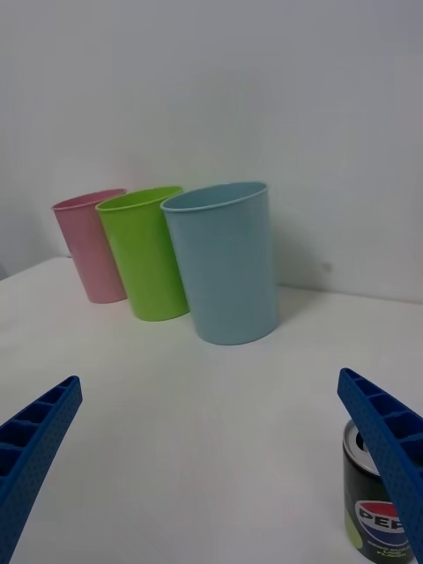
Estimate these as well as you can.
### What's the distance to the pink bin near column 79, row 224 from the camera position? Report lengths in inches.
27.5 inches

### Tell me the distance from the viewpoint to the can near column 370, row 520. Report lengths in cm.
23.6 centimeters

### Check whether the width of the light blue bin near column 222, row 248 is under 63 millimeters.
no

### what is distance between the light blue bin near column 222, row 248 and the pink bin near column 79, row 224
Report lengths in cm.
36.3 centimeters

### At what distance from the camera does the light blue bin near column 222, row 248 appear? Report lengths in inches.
18.8 inches

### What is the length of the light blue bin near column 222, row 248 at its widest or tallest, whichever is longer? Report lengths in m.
0.267 meters

